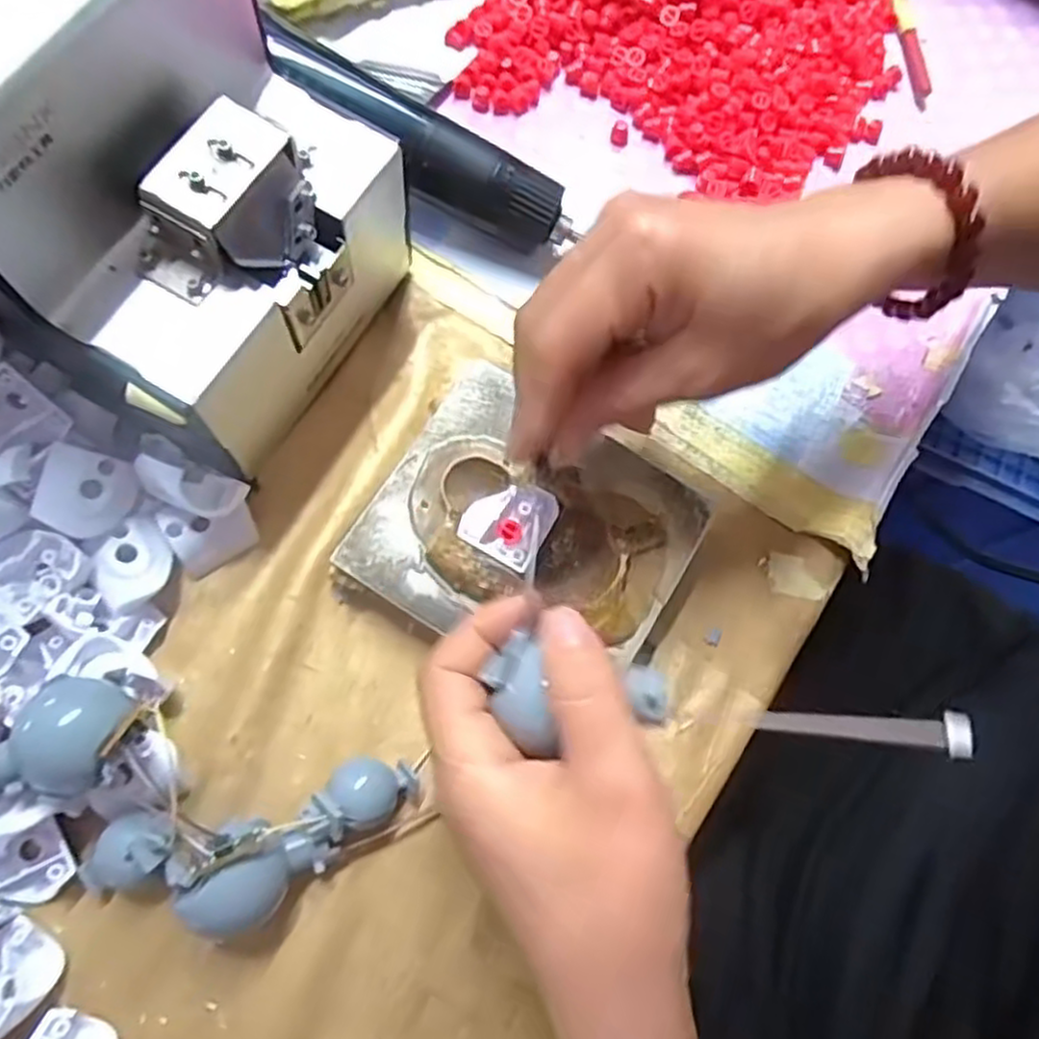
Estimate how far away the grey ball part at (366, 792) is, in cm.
26.8
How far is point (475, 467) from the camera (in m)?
0.281
